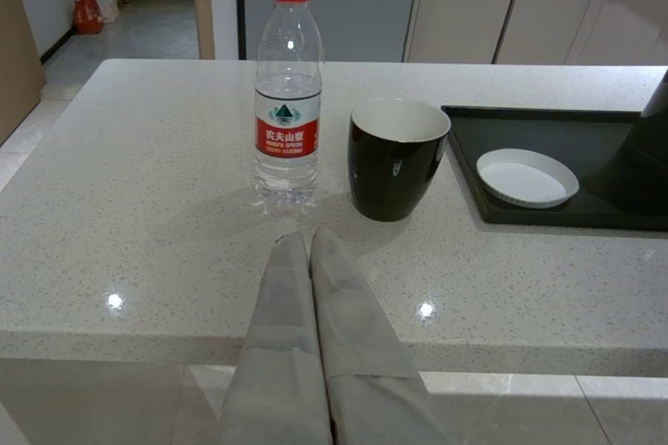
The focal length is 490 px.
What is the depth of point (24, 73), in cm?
250.4
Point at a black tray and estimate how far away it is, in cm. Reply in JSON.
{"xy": [626, 199], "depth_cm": 51.6}
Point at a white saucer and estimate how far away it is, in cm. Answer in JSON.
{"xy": [526, 178], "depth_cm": 53.8}
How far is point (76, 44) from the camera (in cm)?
334.6
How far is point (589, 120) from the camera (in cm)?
64.2
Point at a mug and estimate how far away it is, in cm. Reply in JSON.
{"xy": [400, 128], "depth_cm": 48.2}
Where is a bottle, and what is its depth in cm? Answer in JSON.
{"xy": [290, 46], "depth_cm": 41.1}
